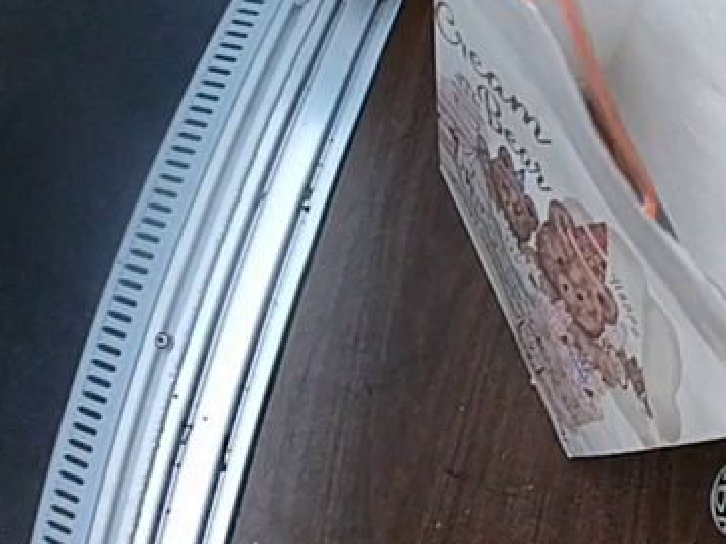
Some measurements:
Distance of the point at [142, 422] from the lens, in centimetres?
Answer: 41.6 cm.
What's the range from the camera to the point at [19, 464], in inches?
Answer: 16.2 in.
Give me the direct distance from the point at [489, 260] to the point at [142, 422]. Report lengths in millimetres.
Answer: 240 mm.
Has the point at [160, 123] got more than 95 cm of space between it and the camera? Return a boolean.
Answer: False
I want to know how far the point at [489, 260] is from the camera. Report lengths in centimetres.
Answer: 40.3 cm.
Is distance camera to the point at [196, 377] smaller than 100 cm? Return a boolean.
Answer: True
